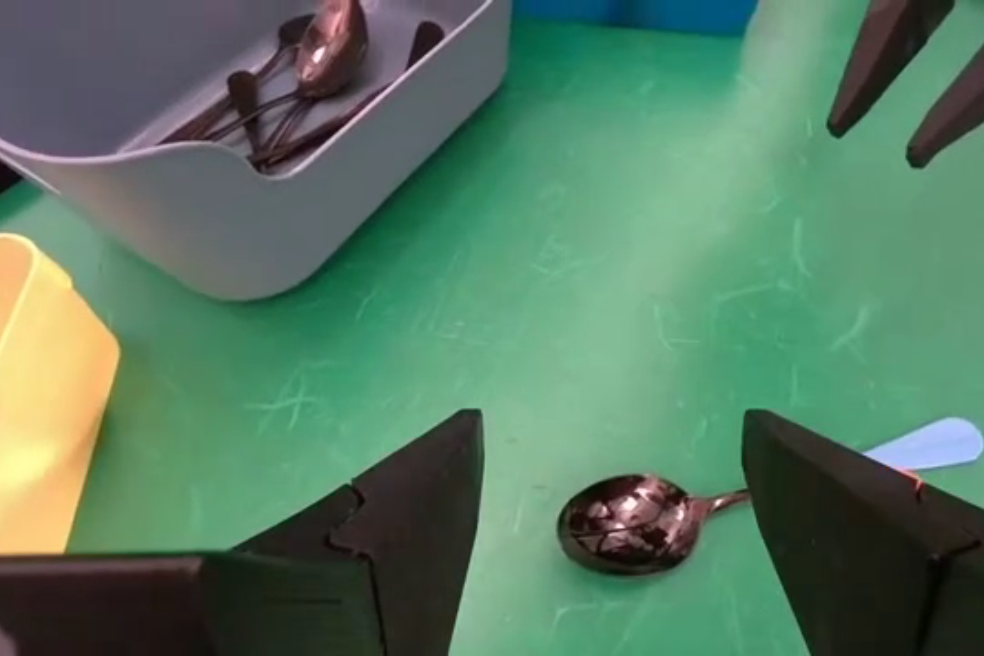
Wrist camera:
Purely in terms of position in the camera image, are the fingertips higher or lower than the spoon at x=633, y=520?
higher
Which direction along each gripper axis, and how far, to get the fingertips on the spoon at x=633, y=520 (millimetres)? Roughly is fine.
17 millimetres to the right / 85 millimetres down / 86 millimetres forward
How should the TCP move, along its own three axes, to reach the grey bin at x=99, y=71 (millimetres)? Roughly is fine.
255 millimetres to the left / 80 millimetres up / 240 millimetres forward
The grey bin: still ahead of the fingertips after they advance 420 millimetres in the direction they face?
no
